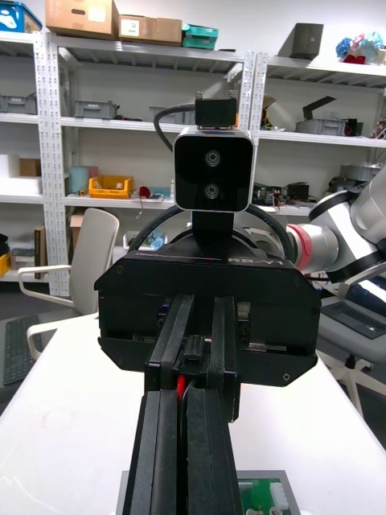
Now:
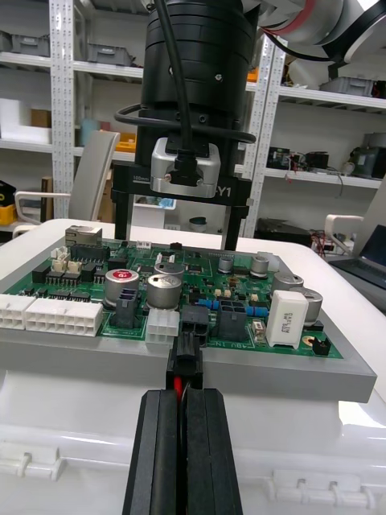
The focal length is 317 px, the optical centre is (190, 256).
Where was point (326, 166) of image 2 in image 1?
[308, 195]
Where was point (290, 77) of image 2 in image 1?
[268, 120]
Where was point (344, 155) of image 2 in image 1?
[323, 184]
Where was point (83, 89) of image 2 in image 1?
[70, 138]
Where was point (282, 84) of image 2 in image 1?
[261, 127]
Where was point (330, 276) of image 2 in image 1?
[321, 376]
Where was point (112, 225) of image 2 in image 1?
hidden
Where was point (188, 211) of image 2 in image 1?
hidden
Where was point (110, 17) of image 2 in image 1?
[93, 68]
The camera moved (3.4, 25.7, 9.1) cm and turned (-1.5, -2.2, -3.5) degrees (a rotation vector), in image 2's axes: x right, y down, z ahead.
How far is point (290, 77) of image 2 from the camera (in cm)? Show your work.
Same point in image 1: (268, 120)
Lens distortion: small
With the camera's turn undone = (268, 120) rotated by (1.5, 2.2, 3.5) degrees = (291, 114)
Disparity in y = 114 - 77 = 37 px
Pixels from centre = 114 - 256 = -142 px
Depth = (focal length * move down - pixels from centre * move ahead) / disparity = (317 * 25.7 - (-142) * 9.1) / 37 = (8146.9 - (-1292.2)) / 37 = 9439.1 / 37 = 255.1 cm
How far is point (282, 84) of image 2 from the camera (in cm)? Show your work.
Same point in image 1: (261, 127)
Lens distortion: small
With the camera's turn undone = (261, 127) rotated by (1.5, 2.2, 3.5) degrees = (283, 121)
Disparity in y = 121 - 84 = 37 px
Pixels from centre = 121 - 256 = -135 px
Depth = (focal length * move down - pixels from centre * move ahead) / disparity = (317 * 25.7 - (-135) * 9.1) / 37 = (8146.9 - (-1228.5)) / 37 = 9375.4 / 37 = 253.4 cm
